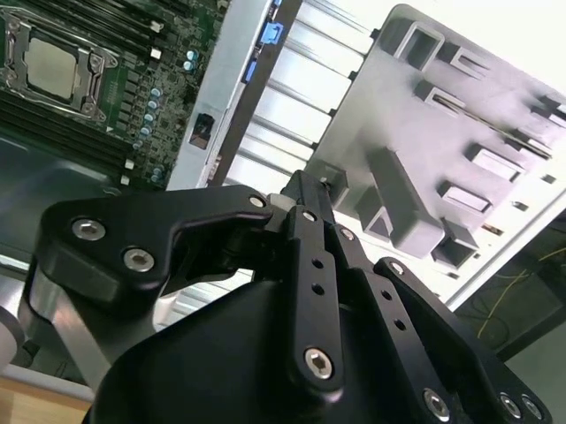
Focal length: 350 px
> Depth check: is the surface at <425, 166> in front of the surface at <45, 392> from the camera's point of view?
yes
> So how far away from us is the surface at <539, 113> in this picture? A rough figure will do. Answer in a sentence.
The surface at <539, 113> lies at roughly 33 cm from the camera.
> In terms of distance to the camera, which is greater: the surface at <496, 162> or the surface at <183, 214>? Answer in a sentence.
Between the surface at <496, 162> and the surface at <183, 214>, the object deeper in the scene is the surface at <496, 162>.
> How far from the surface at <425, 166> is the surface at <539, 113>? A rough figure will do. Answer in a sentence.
Taking depth into account, the surface at <539, 113> and the surface at <425, 166> are 11 cm apart.
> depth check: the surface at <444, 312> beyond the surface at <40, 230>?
yes
